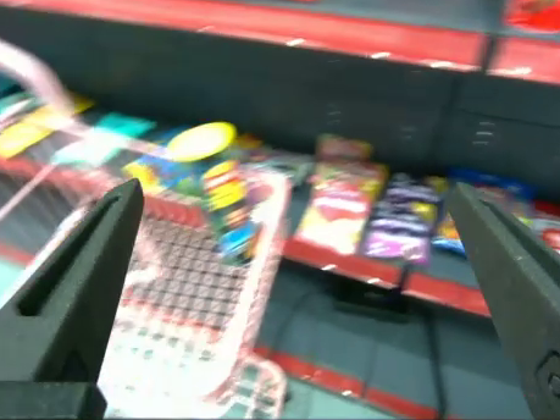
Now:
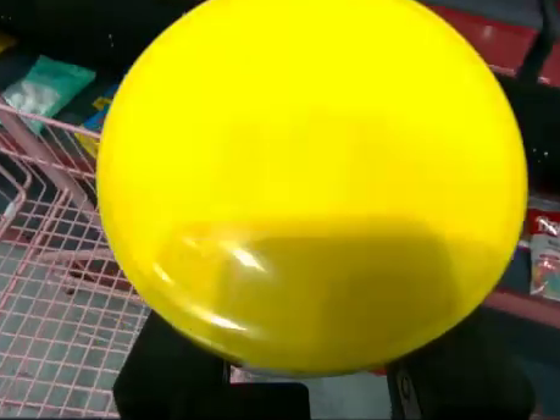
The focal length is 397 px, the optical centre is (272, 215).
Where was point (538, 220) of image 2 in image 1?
[554, 237]
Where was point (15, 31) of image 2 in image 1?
[95, 95]
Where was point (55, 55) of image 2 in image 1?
[125, 111]
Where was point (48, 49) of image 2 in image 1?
[120, 107]
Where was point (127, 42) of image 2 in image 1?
[179, 97]
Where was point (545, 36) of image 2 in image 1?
[494, 40]
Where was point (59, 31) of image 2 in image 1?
[126, 92]
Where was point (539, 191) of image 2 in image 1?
[558, 214]
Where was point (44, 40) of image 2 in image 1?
[115, 101]
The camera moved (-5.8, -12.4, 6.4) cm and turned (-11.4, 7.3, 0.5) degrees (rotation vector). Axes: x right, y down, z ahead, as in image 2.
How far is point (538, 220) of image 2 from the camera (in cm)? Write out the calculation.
Match in image 1: (554, 237)
Lens distortion: small
Corrected for the turn = (554, 237) rotated by (11.4, -7.3, -0.5) degrees = (486, 157)
Parallax in y = 157 - 220 = -63 px
Pixels from centre = 157 - 215 = -58 px
Depth = (focal length * move down - pixels from centre * move ahead) / parallax = (397 * (-12.4) - (-58) * 6.4) / (-63) = (-4922.8 - (-371.2)) / (-63) = -4551.6 / (-63) = 72.2 cm
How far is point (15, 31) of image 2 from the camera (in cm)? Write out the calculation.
Match in image 1: (95, 95)
Lens distortion: small
Corrected for the turn = (95, 95) rotated by (11.4, -7.3, -0.5) degrees = (9, -9)
Parallax in y = -9 - 31 = -40 px
Pixels from centre = -9 - 215 = -224 px
Depth = (focal length * move down - pixels from centre * move ahead) / parallax = (397 * (-12.4) - (-224) * 6.4) / (-40) = (-4922.8 - (-1433.6)) / (-40) = -3489.2 / (-40) = 87.2 cm
